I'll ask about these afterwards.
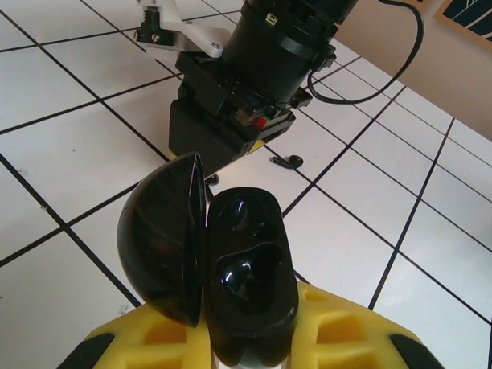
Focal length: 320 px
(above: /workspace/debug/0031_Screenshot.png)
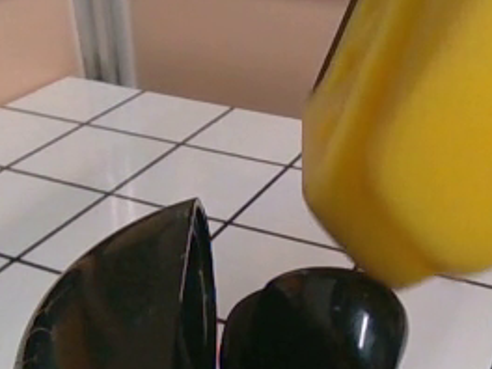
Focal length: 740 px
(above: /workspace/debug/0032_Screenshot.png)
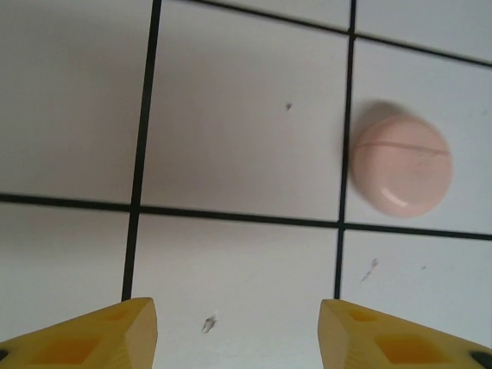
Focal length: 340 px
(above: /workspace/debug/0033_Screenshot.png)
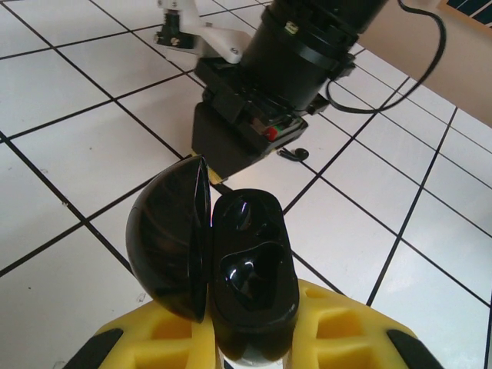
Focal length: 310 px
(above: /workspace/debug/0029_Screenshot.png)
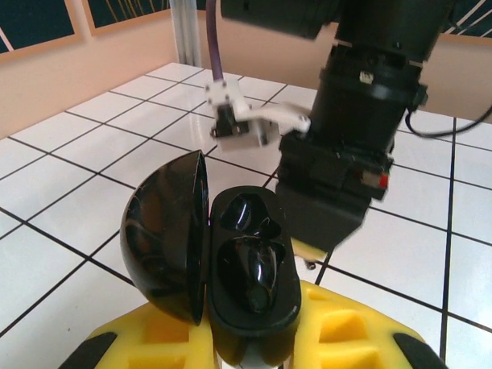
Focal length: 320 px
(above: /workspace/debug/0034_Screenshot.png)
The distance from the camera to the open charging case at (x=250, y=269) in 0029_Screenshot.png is 7.5 centimetres.
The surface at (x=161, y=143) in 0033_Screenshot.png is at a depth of 15.2 centimetres.
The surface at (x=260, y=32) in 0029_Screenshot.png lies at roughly 18.4 centimetres from the camera.
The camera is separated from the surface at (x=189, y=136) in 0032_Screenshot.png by 64.9 centimetres.
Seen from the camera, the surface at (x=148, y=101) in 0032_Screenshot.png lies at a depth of 72.5 centimetres.
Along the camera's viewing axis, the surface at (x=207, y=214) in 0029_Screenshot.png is 8.1 centimetres out.
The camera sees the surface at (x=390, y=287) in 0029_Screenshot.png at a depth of 26.1 centimetres.
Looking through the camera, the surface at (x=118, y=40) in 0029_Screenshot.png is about 36.8 centimetres away.
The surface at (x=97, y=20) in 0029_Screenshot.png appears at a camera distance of 38.0 centimetres.
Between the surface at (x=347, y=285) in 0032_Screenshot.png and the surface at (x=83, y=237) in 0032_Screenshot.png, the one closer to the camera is the surface at (x=347, y=285) in 0032_Screenshot.png.
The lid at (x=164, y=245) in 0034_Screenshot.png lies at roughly 6.5 centimetres from the camera.
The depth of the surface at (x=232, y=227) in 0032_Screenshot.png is 50.9 centimetres.
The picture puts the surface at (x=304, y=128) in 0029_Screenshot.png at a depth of 22.4 centimetres.
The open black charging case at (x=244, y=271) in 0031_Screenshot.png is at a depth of 7.4 centimetres.
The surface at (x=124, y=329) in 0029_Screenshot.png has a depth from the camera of 6.4 centimetres.
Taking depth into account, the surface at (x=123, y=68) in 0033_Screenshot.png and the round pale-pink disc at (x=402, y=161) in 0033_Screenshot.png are 13.3 centimetres apart.
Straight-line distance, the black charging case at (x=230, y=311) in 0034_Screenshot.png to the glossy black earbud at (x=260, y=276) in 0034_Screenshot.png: 0.9 centimetres.
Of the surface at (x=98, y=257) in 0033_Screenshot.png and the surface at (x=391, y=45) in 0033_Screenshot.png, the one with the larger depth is the surface at (x=391, y=45) in 0033_Screenshot.png.
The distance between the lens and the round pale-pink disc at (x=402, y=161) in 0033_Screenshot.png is 16.0 centimetres.
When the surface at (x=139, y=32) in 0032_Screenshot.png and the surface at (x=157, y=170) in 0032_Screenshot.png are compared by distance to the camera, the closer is the surface at (x=157, y=170) in 0032_Screenshot.png.
